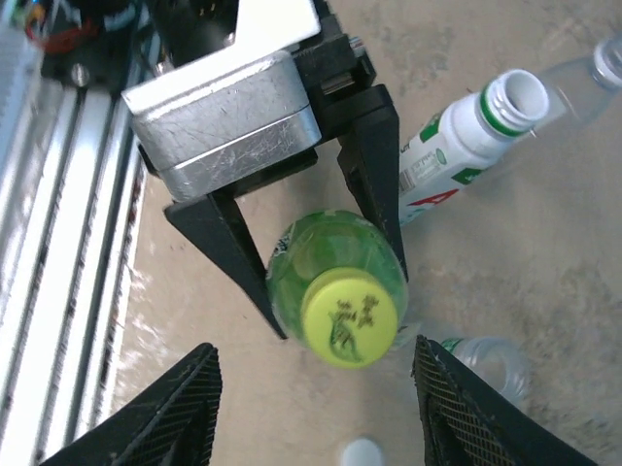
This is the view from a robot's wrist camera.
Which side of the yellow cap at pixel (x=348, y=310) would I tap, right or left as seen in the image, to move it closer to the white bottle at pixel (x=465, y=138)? left
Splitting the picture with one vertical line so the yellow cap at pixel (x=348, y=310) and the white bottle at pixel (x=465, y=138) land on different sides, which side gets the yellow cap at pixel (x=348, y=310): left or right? left
